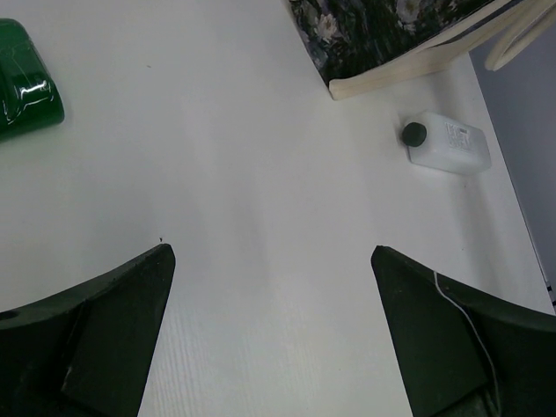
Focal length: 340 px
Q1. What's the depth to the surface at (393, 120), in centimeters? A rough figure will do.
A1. 54 cm

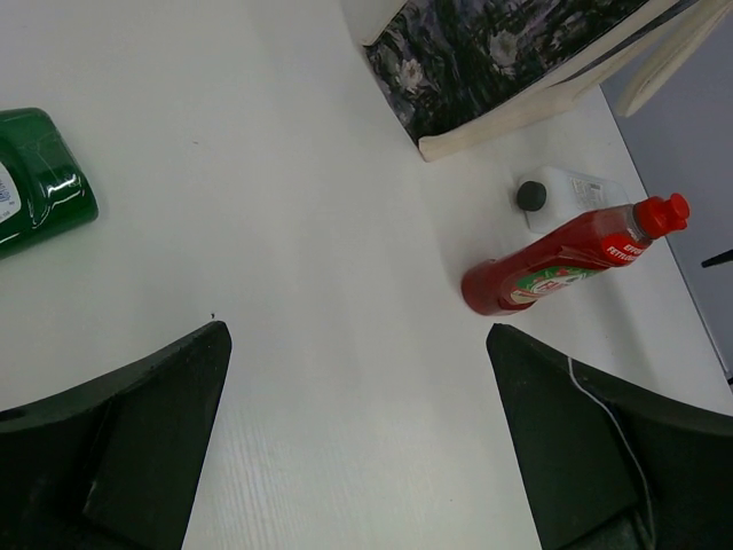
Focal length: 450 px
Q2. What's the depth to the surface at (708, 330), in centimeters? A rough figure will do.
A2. 71 cm

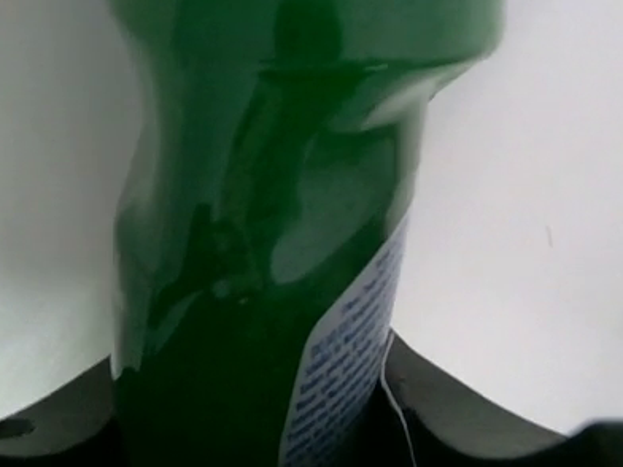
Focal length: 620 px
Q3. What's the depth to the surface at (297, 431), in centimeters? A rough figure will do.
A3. 7 cm

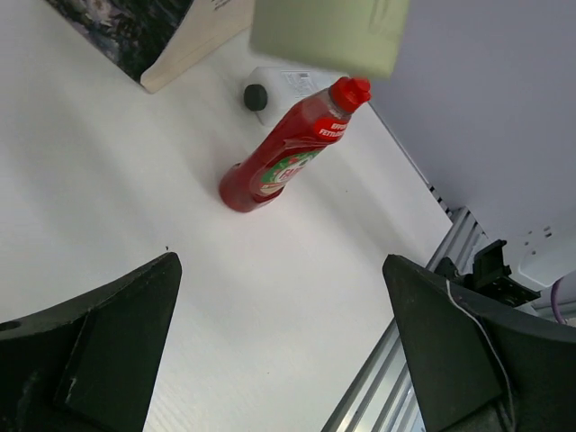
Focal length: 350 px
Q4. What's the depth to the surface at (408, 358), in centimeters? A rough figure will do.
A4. 13 cm

